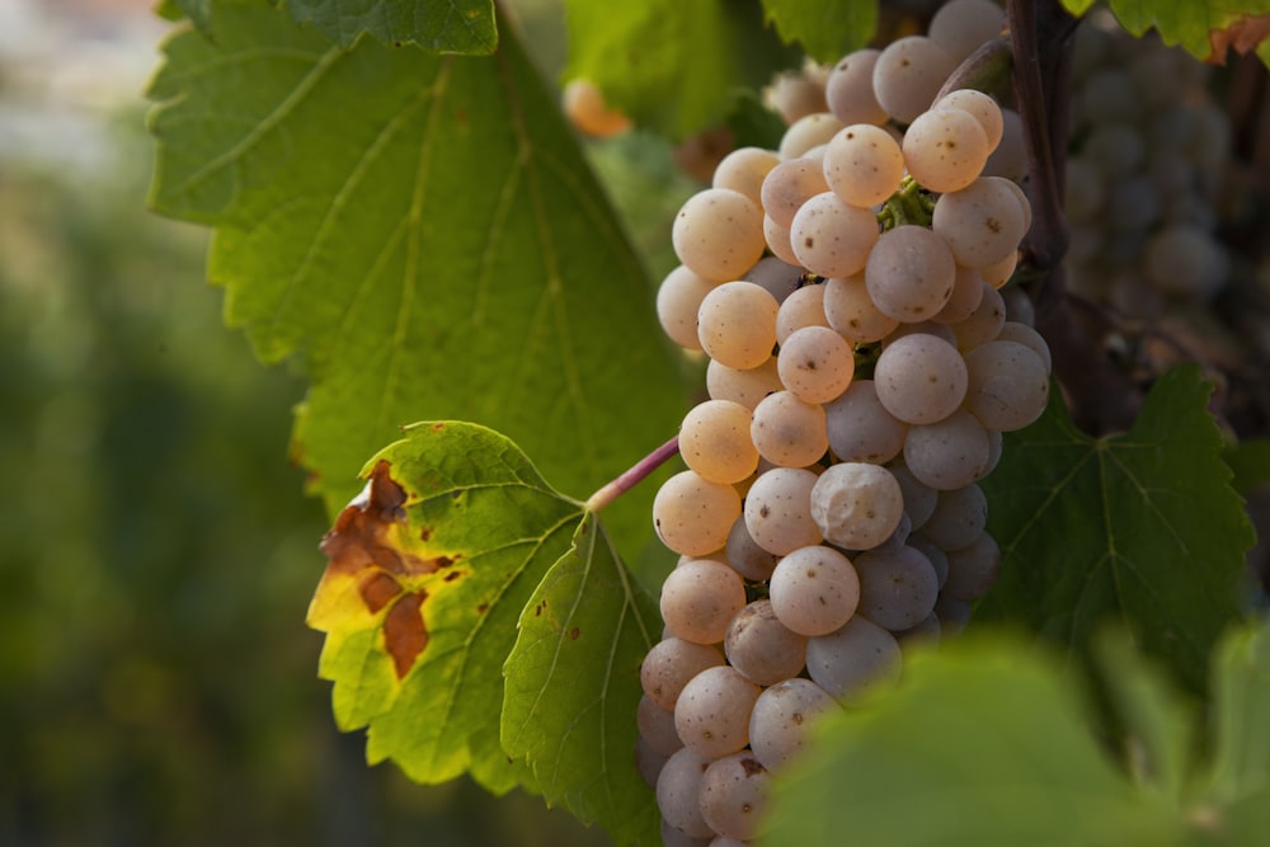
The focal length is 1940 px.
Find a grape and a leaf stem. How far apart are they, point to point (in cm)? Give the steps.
Grape: at (814, 591), depth ≈ 28.9 cm
Leaf stem: at (633, 476), depth ≈ 32.8 cm
Offset in the image plane ≈ 3.1 cm
Depth offset = 32.8 - 28.9 = 3.9 cm
Straight-line distance = √(offset in the image plane² + depth offset²) = √(3.1² + 3.9²) = 5.0 cm
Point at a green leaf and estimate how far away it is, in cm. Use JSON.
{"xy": [436, 597], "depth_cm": 33.7}
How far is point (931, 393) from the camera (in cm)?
28.7
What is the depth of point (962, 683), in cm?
22.3
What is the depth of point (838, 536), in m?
0.29
